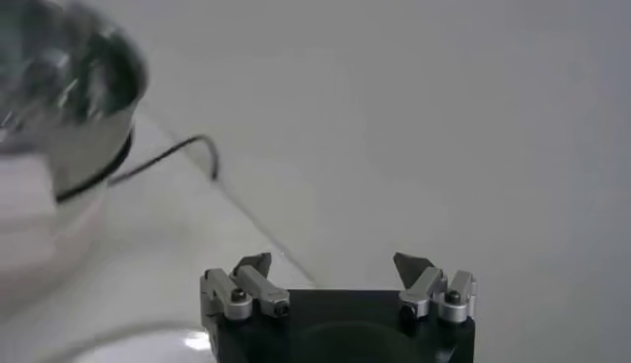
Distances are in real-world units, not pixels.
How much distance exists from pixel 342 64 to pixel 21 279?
385mm

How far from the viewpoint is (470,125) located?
330mm

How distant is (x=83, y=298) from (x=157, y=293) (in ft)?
0.212

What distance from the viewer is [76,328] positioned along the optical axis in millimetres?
284

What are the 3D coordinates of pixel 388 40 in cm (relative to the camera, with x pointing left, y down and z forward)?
(-7.5, -15.2, 34.5)

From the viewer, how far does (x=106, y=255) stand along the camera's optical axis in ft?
1.121

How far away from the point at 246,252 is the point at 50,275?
212 mm

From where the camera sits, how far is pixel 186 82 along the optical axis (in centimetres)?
49.8

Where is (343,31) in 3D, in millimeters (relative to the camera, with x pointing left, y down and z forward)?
(-28, -174, 369)

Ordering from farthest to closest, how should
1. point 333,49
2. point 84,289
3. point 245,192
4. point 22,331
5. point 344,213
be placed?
point 245,192 > point 344,213 > point 333,49 > point 84,289 > point 22,331

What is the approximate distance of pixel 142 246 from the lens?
1.212ft

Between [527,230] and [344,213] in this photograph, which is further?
[344,213]

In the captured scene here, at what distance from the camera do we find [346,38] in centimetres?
36.9

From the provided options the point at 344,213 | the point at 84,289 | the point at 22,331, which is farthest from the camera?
the point at 344,213

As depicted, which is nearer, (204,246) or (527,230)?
(527,230)

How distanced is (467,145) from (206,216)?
34.0 cm

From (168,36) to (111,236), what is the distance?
0.314 m

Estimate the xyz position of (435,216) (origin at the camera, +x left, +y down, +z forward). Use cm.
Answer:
(-13.7, 4.0, 38.0)

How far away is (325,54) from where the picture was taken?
1.272 ft

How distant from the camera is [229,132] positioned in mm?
494

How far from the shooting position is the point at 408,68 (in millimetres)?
344

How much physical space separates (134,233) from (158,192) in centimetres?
6.6
